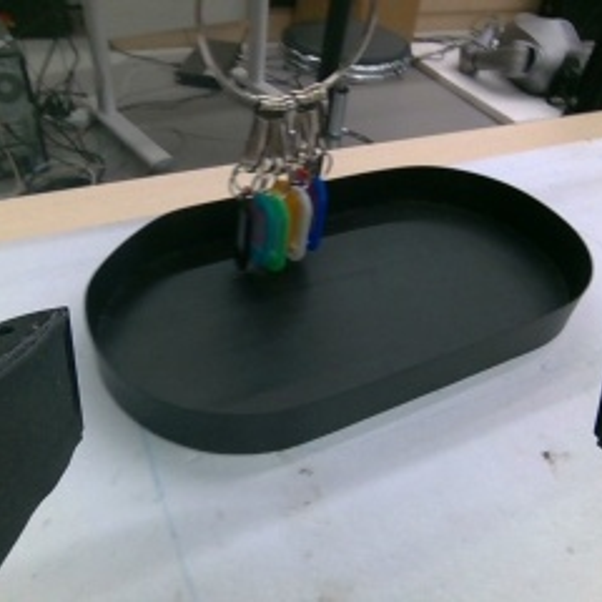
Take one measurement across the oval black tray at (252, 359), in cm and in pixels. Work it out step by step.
True span: about 29.1 cm
Edge pixels: (101, 357), (587, 253)
Span in the image = sqrt((587 - 101)^2 + (357 - 253)^2) = 497 px
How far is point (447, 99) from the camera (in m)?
2.290
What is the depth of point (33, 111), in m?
1.511
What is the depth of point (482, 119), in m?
2.154
